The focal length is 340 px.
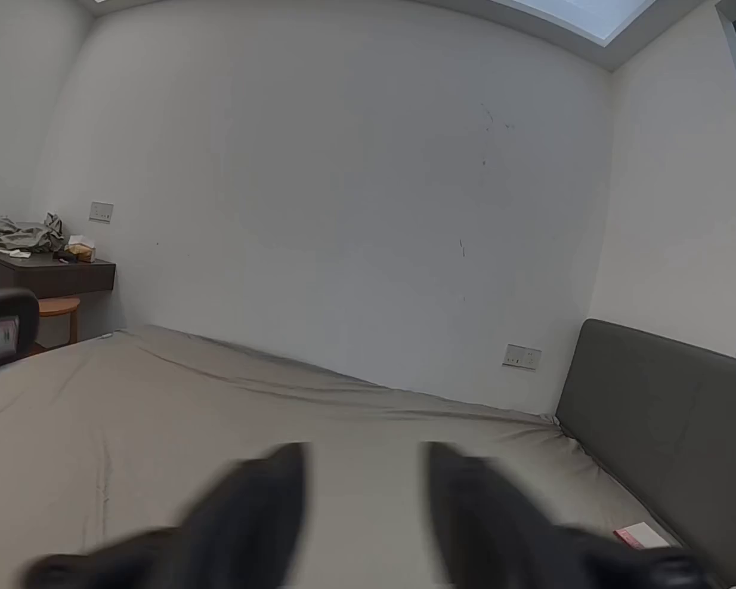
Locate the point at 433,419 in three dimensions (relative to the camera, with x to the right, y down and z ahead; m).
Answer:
(0.245, 0.458, 1.183)

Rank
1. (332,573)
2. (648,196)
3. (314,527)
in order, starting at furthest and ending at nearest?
(648,196) > (314,527) > (332,573)

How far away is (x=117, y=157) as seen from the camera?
4.546 feet

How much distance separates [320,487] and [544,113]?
1727 mm

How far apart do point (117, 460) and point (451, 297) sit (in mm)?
1285

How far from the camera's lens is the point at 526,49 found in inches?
51.52

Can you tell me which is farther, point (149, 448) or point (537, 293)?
point (537, 293)

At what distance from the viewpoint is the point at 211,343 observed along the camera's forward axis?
1.395m

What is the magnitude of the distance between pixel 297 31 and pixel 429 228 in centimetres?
118.2

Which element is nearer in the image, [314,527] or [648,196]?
[314,527]

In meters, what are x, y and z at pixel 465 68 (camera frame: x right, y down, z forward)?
(0.457, -1.059, 1.326)

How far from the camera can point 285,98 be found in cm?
135.2

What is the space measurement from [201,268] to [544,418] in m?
1.725

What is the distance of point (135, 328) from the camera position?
1.307 meters

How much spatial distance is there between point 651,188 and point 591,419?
0.979 meters

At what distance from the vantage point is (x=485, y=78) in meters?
1.328

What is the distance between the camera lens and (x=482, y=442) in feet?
3.448

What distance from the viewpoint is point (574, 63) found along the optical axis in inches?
51.32

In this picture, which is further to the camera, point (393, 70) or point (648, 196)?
point (393, 70)

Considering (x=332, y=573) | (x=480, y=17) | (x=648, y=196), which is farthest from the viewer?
(x=480, y=17)

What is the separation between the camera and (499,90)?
1.331 meters

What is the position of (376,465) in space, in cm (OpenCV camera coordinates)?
(2.3, 44.0, 80.2)

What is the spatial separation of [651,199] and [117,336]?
2.268 metres
